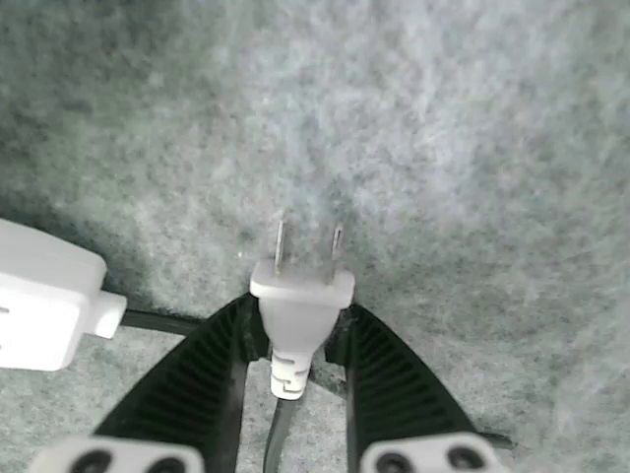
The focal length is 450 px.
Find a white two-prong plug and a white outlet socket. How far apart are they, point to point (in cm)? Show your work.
White two-prong plug: at (300, 288), depth ≈ 11.5 cm
White outlet socket: at (44, 310), depth ≈ 10.4 cm
Gap across the image ≈ 5.9 cm
Depth gap = 11.5 − 10.4 = 1.1 cm
Straight-line distance = √(gap across the image² + depth gap²) = √(5.9² + 1.1²) = 6.0 cm
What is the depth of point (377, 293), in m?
0.124
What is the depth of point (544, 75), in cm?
9.4
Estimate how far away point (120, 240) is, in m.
0.120
